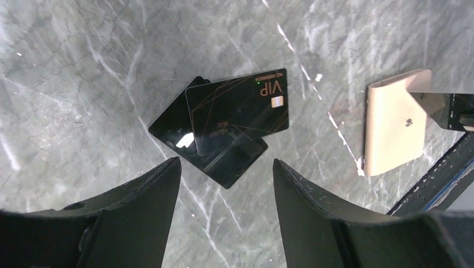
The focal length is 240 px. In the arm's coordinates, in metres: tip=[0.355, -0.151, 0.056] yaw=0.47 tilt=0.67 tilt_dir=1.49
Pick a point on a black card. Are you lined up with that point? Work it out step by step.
Black card: pixel (237, 106)
Going straight down, the gripper lands at: (206, 139)
Error right in the image: about 0.026 m
Error up in the image: about 0.025 m
Image right, in the arm's axes = (cos(yaw), sin(yaw)) = (cos(0.47), sin(0.47)) = (0.892, 0.453)
Image up, in the arm's axes = (-sin(yaw), cos(yaw)) = (-0.453, 0.892)
Move = error right * image right + error up * image up = 0.026 * (0.892, 0.453) + 0.025 * (-0.453, 0.892) = (0.012, 0.034) m
Goal = tip + move = (0.355, -0.151) + (0.012, 0.034) = (0.367, -0.117) m
Length of the move = sqrt(0.012^2 + 0.034^2) = 0.036 m
Lined up (within 0.02 m)? 0.036 >= 0.02, so no
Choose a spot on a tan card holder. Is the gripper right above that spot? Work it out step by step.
Tan card holder: pixel (396, 125)
Going straight down, the gripper lands at: (206, 139)
Error right in the image: about 0.203 m
Error up in the image: about -0.007 m (as if seen from straight overhead; perspective puts the point's pixel above the landing spot)
Image right, in the arm's axes = (cos(yaw), sin(yaw)) = (cos(0.47), sin(0.47)) = (0.892, 0.453)
Image up, in the arm's axes = (-sin(yaw), cos(yaw)) = (-0.453, 0.892)
Move = error right * image right + error up * image up = 0.203 * (0.892, 0.453) + (-0.007) * (-0.453, 0.892) = (0.184, 0.086) m
Goal = tip + move = (0.355, -0.151) + (0.184, 0.086) = (0.539, -0.065) m
Length of the move = sqrt(0.184^2 + 0.086^2) = 0.203 m
Lined up (within 0.02 m)? 0.203 >= 0.02, so no
